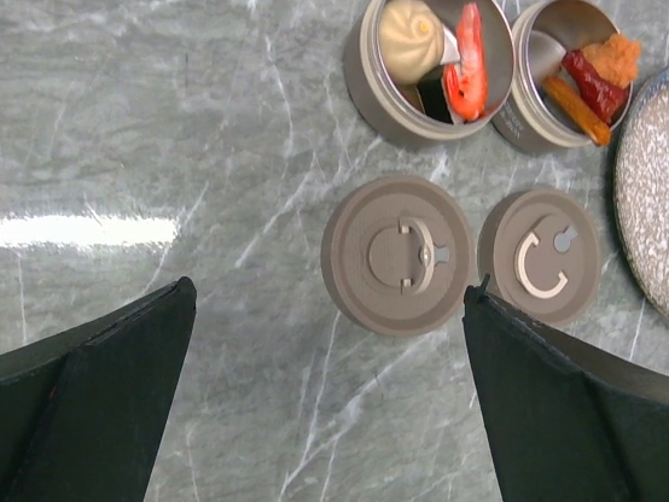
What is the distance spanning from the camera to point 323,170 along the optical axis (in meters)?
0.334

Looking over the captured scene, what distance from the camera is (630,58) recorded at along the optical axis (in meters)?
0.344

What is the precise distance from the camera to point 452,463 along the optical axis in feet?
1.198

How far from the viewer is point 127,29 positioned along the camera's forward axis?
29.3 centimetres

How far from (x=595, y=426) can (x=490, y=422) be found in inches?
2.18

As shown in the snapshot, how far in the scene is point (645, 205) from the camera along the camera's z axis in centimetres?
43.2

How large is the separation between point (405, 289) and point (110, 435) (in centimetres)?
25.3

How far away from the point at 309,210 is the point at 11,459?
26.7 cm

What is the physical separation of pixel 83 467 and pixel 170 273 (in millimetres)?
217

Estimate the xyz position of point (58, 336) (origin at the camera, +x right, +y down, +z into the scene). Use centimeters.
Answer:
(-5.8, 1.8, 10.1)

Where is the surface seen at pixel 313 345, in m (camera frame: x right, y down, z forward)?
(-0.015, 0.065, 0.329)

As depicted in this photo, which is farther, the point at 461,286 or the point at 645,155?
the point at 645,155

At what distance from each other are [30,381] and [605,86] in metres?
0.393

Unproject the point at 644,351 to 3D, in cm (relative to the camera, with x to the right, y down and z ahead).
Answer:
(29.4, 9.6, 44.0)

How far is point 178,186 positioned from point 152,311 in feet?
0.645

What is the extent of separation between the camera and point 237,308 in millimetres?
313

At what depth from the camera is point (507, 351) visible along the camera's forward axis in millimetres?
108

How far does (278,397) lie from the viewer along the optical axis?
32.1cm

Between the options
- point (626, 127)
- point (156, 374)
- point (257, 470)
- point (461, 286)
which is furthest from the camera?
point (626, 127)

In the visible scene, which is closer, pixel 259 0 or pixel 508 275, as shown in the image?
pixel 259 0

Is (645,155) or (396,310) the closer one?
(396,310)

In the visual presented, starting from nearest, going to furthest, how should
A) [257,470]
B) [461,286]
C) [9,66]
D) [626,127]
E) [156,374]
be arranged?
1. [156,374]
2. [9,66]
3. [257,470]
4. [461,286]
5. [626,127]

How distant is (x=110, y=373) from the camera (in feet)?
0.328
